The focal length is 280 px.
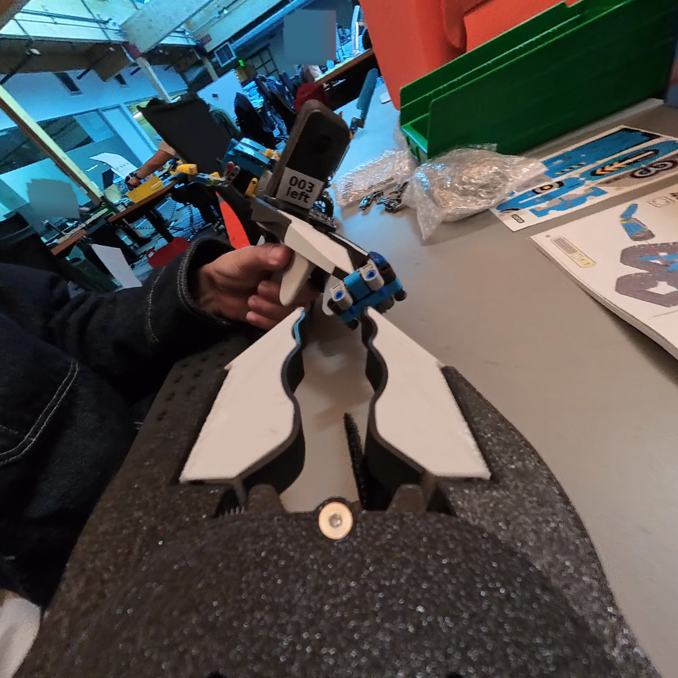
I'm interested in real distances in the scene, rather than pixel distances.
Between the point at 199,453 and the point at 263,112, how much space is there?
4.98m

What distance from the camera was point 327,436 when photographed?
20.9 centimetres

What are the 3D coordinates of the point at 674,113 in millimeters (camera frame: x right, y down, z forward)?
(354, -238, 300)

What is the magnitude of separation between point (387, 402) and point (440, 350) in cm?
15.4

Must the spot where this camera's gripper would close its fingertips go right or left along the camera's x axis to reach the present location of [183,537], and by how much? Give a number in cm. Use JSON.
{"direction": "left", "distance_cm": 2.6}

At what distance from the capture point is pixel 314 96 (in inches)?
97.04

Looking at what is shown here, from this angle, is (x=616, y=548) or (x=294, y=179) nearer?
(x=616, y=548)

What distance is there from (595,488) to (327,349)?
20.0 centimetres

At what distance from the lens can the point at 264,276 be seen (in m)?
0.26

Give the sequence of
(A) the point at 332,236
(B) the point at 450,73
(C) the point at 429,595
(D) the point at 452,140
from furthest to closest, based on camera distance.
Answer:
1. (B) the point at 450,73
2. (D) the point at 452,140
3. (A) the point at 332,236
4. (C) the point at 429,595

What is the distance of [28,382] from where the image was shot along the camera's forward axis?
0.780 feet

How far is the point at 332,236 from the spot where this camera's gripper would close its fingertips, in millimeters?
106

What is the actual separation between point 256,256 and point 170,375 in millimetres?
165

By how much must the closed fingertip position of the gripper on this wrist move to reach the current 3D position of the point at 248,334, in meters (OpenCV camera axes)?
(-0.099, 0.010, 0.163)

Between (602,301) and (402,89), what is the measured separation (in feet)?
1.60

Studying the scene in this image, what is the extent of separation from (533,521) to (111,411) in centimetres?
35.7

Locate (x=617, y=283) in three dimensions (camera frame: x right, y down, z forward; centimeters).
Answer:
(18.9, -3.8, 19.4)

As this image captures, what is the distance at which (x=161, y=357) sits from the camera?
0.32 meters

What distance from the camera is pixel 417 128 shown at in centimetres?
50.4

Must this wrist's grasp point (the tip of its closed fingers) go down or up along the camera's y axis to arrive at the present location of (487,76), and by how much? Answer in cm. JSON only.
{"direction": "up", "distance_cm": 27.4}

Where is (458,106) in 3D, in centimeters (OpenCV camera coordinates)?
(14.0, -27.2, 33.2)

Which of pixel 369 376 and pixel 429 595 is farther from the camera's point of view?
pixel 369 376

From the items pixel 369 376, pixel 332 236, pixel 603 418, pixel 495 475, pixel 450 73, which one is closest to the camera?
pixel 495 475

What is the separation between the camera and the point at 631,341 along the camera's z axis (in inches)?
6.69

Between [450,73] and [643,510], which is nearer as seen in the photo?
[643,510]

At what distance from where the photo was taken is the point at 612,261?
0.680 feet

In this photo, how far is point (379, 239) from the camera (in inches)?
14.85
